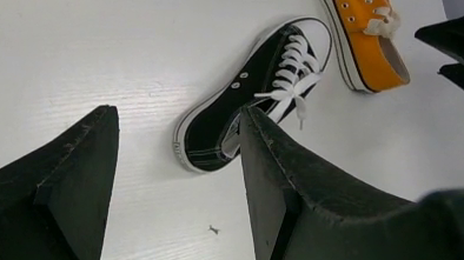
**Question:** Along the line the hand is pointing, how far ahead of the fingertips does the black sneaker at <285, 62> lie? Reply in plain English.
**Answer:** Along the tool axis, the black sneaker at <285, 62> sits beyond the tool tip by 22.4 centimetres.

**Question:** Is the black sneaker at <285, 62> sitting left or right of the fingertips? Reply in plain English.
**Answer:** Relative to the end effector, the black sneaker at <285, 62> falls on the right.

